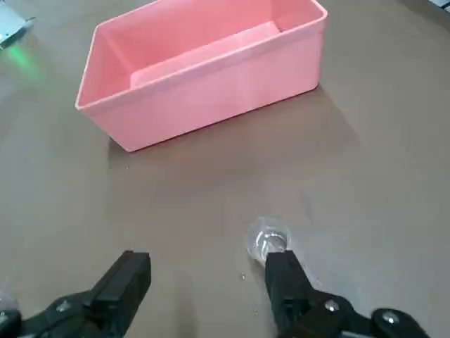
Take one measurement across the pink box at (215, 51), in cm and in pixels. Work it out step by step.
Physical size ≈ 31.8 cm
Endpoints: (76, 99), (326, 13)
Size in pixels = √((326 − 76)² + (99 − 13)²) = 264 px
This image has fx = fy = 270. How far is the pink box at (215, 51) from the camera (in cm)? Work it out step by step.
Distance from the camera = focal length × physical size ÷ size in pixels = 270 × 31.8 ÷ 264 = 32.5 cm
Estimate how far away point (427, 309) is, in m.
0.21
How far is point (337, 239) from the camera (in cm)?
26.3
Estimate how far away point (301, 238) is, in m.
0.27
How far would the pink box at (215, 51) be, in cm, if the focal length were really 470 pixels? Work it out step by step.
Distance from the camera = focal length × physical size ÷ size in pixels = 470 × 31.8 ÷ 264 = 56.6 cm
